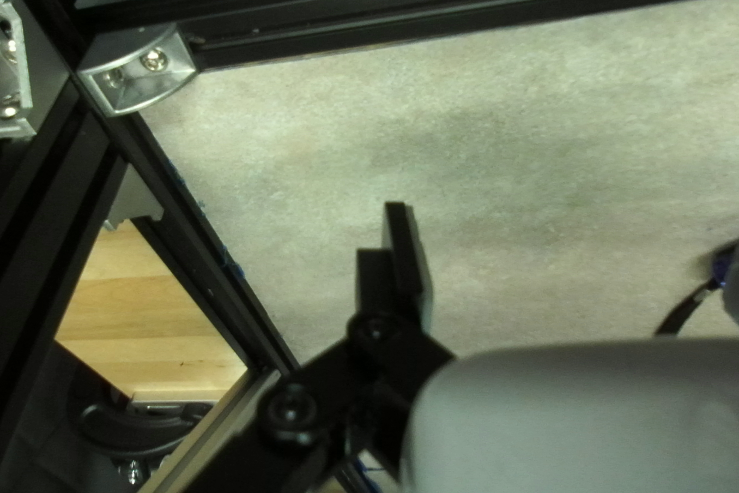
the metal corner bracket maximum length:
3.4 centimeters.
sensor-to-metal corner bracket distance:
19.6 centimeters.
